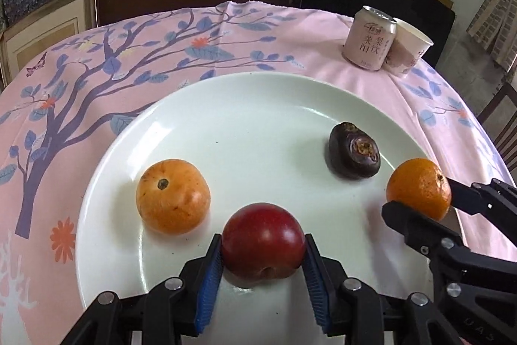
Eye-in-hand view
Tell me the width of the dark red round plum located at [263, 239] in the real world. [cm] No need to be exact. 4
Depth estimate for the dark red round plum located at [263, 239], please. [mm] 99
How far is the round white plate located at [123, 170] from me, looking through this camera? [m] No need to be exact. 0.12
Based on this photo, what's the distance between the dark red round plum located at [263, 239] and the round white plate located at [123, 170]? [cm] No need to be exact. 10
